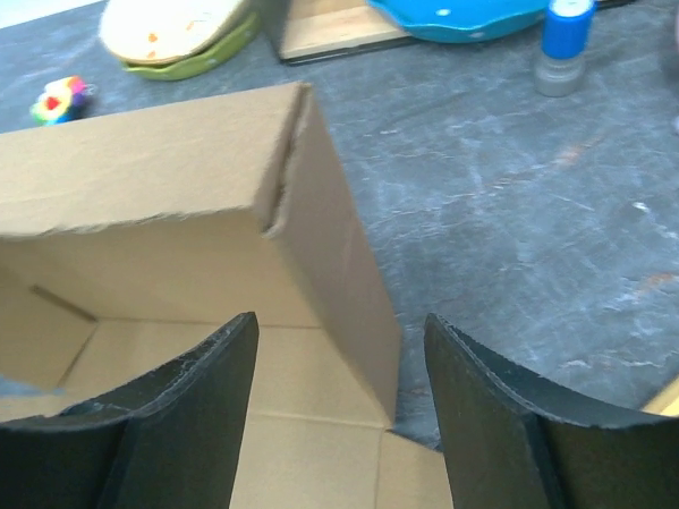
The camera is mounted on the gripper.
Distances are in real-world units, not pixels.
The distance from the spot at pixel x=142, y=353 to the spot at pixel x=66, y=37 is 479 mm.
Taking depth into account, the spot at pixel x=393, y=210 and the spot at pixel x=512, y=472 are 256 mm apart.
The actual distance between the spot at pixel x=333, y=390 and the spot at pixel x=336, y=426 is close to 21 mm.
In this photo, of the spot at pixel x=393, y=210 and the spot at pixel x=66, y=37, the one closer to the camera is the spot at pixel x=393, y=210.
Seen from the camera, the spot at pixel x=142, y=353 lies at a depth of 321 mm.
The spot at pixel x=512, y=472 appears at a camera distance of 73 mm.
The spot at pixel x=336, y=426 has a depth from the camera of 265 mm.
